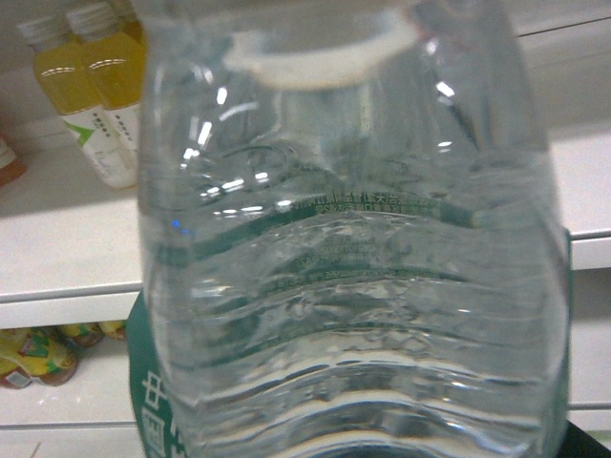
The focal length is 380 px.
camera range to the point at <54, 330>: 639 millimeters
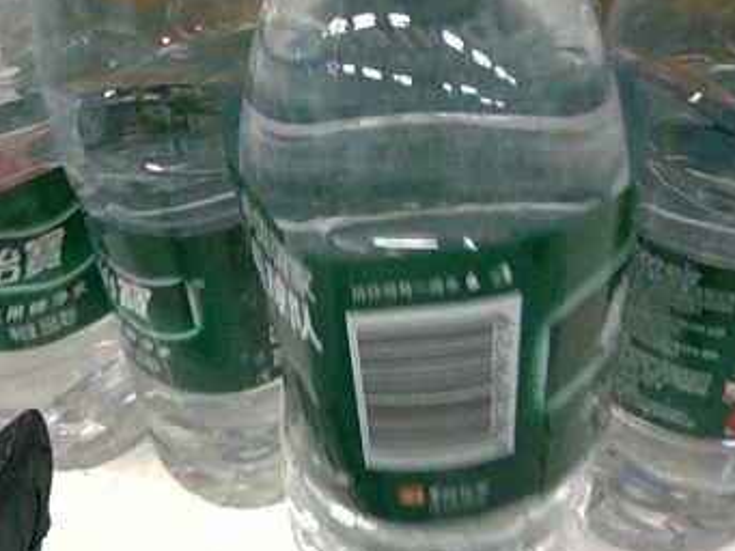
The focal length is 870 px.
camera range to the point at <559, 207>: 108 millimeters
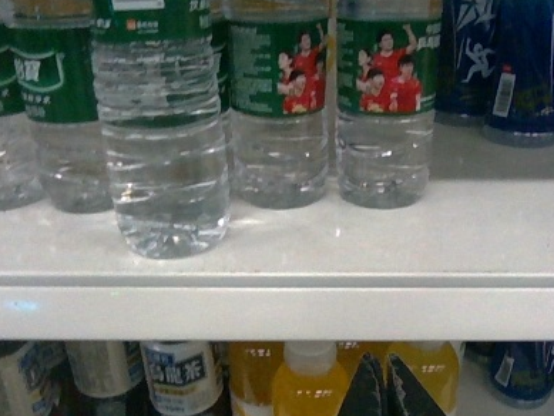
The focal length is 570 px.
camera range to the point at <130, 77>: 276 millimeters
